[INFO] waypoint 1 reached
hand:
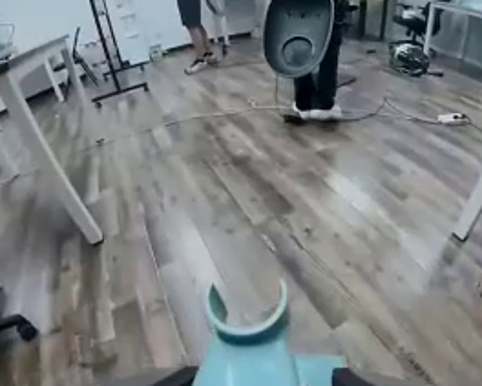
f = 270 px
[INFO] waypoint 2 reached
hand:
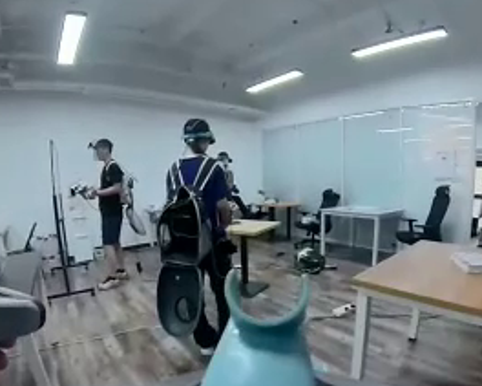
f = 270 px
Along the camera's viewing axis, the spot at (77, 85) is 4.0 m out.
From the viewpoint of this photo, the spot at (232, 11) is 3.9 m away.
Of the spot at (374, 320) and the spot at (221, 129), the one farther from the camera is the spot at (221, 129).
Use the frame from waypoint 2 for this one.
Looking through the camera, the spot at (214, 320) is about 2.2 m away.
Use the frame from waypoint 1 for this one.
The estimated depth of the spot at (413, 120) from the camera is 1.7 m.
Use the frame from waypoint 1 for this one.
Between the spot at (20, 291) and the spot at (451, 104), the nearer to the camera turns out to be the spot at (20, 291).
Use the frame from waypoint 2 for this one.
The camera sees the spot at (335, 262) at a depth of 3.8 m.
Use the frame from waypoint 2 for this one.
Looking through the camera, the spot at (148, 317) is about 2.3 m away.
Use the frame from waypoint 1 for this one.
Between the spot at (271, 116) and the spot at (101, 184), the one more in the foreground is the spot at (101, 184).
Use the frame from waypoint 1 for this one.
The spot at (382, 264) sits 0.8 m from the camera.
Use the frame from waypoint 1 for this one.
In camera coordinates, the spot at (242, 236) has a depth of 1.0 m.
